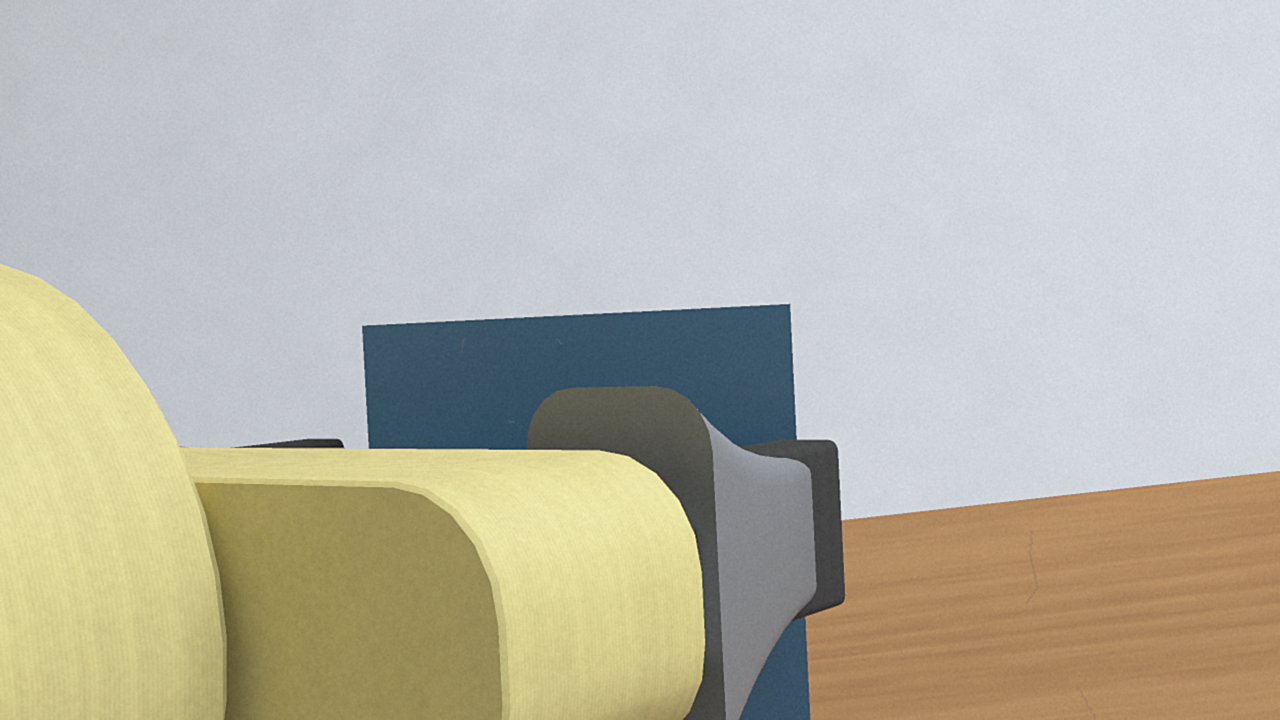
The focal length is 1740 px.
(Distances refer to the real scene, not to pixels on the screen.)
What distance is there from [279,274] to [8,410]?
3.468 feet

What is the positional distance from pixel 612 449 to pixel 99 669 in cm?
5.4

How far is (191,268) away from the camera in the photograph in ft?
3.877

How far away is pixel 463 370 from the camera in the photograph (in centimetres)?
21.9

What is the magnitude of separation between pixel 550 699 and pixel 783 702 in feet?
0.291

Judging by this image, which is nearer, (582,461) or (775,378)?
(582,461)

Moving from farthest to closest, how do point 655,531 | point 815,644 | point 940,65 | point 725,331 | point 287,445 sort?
1. point 940,65
2. point 815,644
3. point 287,445
4. point 725,331
5. point 655,531

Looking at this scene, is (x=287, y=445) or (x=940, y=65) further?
(x=940, y=65)

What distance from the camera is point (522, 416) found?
0.220 metres

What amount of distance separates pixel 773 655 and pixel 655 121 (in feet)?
3.389

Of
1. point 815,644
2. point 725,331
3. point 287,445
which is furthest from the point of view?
point 815,644

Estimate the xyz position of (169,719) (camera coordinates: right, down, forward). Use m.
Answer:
(-0.040, 0.030, 0.146)

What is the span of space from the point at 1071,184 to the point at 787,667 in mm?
1041

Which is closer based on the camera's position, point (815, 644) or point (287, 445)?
point (287, 445)

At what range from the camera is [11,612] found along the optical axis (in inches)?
5.29

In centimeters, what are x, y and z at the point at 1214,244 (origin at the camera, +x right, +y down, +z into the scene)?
(39.4, -7.9, 119.0)

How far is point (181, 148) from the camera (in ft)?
4.018

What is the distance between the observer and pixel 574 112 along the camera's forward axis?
1.238 metres

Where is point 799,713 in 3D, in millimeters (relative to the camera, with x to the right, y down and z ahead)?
(21, 45, 223)

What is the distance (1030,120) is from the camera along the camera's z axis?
4.052 feet

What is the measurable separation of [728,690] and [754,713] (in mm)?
59

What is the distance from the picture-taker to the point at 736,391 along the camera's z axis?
222 mm

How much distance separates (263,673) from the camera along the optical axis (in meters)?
0.152
